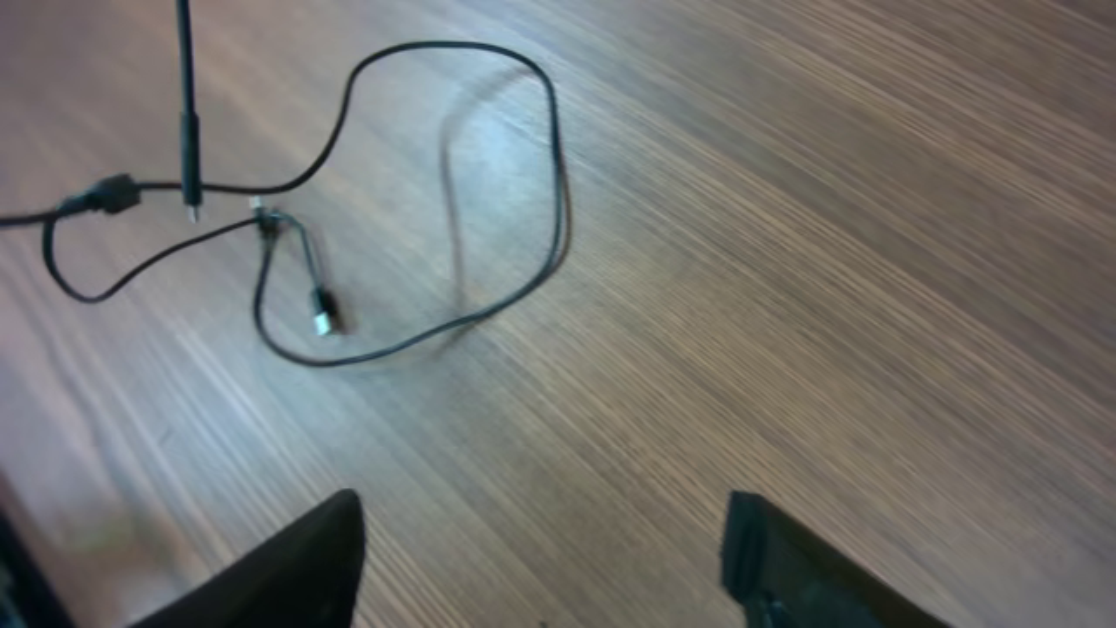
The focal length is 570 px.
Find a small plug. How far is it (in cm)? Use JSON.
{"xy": [326, 314], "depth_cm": 34.9}
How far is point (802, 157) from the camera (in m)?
0.277
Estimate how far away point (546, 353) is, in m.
0.307
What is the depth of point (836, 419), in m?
0.262
